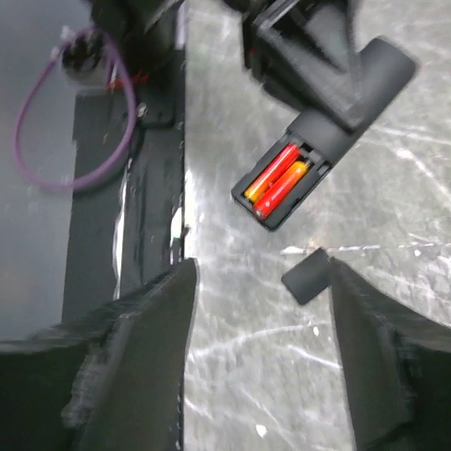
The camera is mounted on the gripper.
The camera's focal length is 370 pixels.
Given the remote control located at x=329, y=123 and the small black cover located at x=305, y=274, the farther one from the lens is the small black cover.
